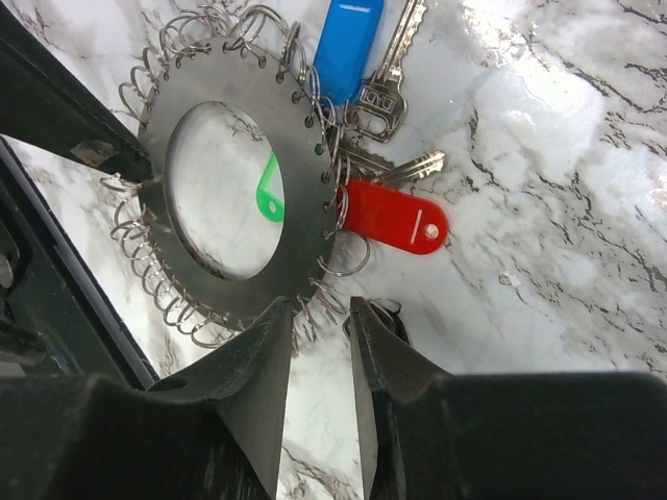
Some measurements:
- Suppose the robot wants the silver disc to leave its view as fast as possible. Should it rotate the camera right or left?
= right
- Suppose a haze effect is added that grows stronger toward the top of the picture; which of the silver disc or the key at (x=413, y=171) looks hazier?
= the silver disc
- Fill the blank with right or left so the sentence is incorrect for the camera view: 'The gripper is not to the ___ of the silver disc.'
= right
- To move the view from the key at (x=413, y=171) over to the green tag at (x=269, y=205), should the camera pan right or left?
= left
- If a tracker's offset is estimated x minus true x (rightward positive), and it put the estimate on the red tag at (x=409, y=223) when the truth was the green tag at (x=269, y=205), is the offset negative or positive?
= positive
